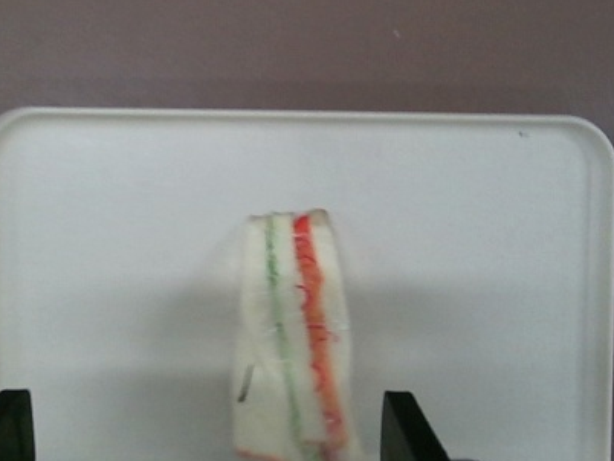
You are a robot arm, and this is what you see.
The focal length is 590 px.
the depth at point (x=306, y=419)?
a. 62 centimeters
b. 34 centimeters
b

At what distance from the camera does point (x=570, y=252) appear?
a. 18 centimeters
b. 38 centimeters
c. 81 centimeters
b

Estimate the distance that separates point (x=318, y=415) and point (x=570, y=252).
a. 19 centimeters
b. 11 centimeters
a

Check: point (x=220, y=361) nearer than 20 centimeters to camera?
a. No
b. Yes
a

Point (x=226, y=339) — depth?
a. 35 centimeters
b. 166 centimeters
c. 16 centimeters
d. 76 centimeters
a

